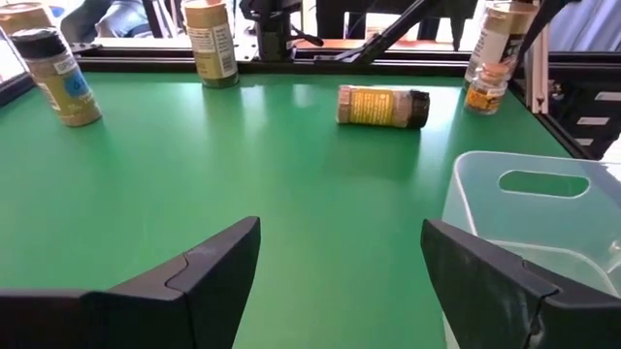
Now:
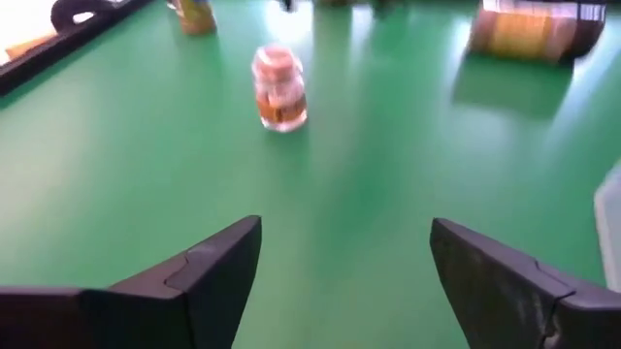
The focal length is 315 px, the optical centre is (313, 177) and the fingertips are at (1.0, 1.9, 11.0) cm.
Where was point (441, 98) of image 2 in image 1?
[319, 167]
